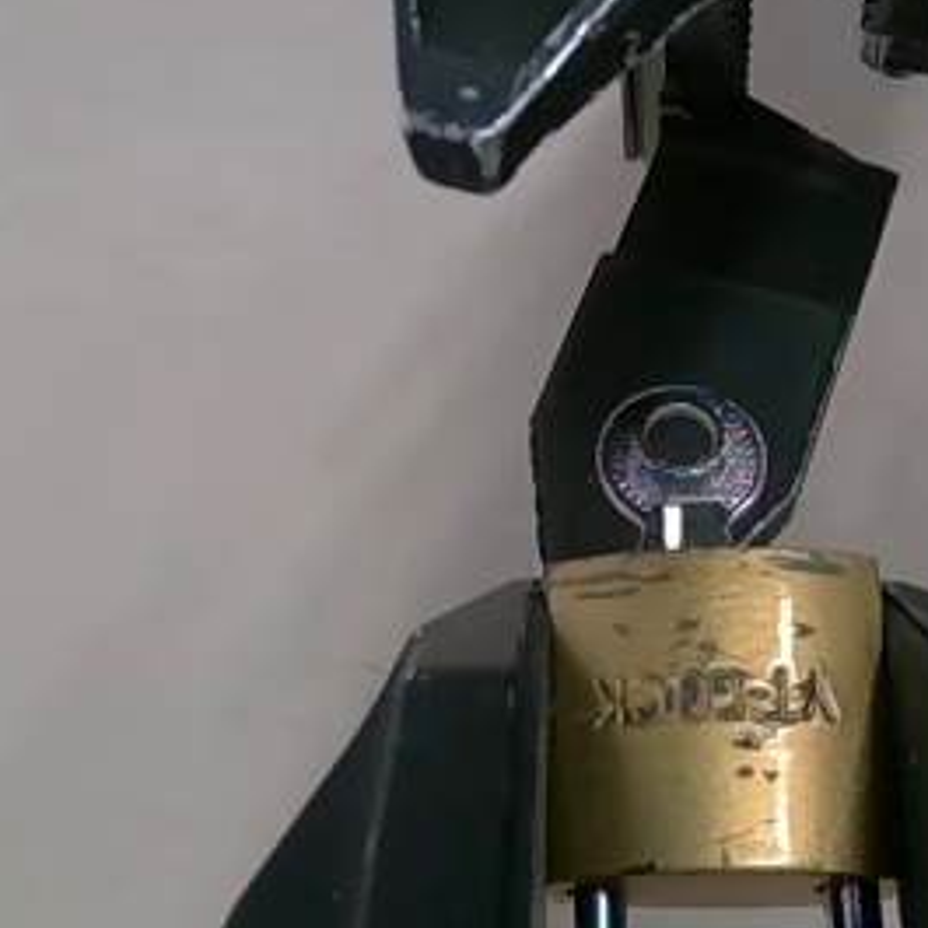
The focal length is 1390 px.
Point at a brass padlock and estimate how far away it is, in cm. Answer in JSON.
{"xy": [712, 670], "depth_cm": 9.2}
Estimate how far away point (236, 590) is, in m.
0.214
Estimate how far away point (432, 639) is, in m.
0.094
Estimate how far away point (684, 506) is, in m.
0.114
